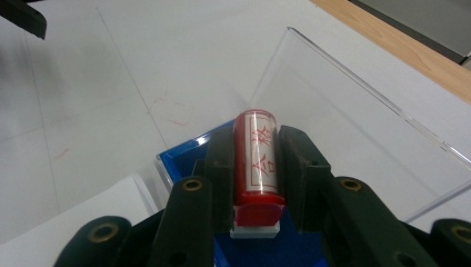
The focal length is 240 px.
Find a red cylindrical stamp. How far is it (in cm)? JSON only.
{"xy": [259, 200], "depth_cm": 8.2}
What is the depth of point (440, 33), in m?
1.317
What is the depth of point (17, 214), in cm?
17.9
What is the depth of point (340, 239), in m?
0.065
